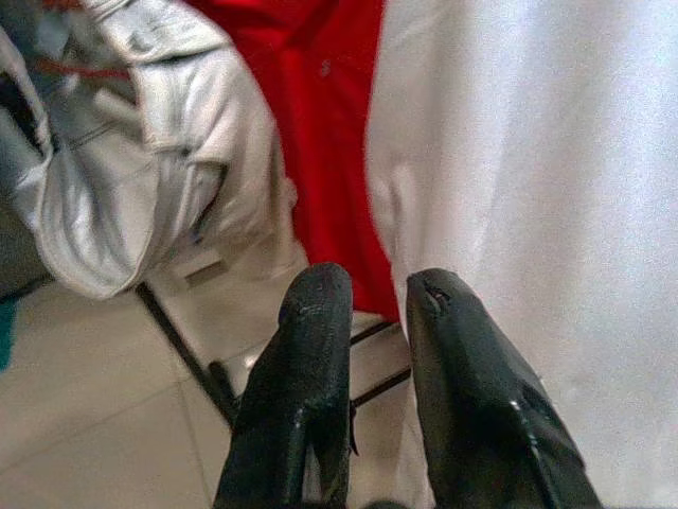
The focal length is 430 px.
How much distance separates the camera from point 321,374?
2.50 inches

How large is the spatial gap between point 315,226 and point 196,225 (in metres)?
0.215

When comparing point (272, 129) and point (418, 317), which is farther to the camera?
point (272, 129)

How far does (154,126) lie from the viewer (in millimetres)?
369

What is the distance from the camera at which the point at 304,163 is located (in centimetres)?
58.9

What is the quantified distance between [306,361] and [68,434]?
1152 mm

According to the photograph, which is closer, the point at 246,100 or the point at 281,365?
the point at 281,365

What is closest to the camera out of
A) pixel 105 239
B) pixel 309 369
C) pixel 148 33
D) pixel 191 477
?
pixel 309 369

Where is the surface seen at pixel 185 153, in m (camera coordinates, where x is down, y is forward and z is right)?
(-0.095, 0.400, -0.148)

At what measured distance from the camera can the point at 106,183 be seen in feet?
1.834

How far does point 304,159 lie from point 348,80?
0.123m

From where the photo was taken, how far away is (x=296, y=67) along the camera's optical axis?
20.69 inches

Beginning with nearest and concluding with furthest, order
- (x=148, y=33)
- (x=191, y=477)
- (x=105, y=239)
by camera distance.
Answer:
(x=148, y=33) < (x=105, y=239) < (x=191, y=477)

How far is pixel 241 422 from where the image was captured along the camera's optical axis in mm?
61

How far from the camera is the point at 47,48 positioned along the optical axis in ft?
1.494

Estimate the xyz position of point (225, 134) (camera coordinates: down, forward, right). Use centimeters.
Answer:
(-11.9, 42.0, -11.7)

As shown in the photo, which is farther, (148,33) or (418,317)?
(148,33)

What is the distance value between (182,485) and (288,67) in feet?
2.588

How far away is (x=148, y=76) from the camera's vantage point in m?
0.366

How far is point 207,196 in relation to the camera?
17.46 inches

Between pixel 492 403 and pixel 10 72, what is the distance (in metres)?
0.510

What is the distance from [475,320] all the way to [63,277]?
46.2cm

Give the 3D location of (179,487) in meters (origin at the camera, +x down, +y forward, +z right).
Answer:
(0.453, 0.838, -0.324)
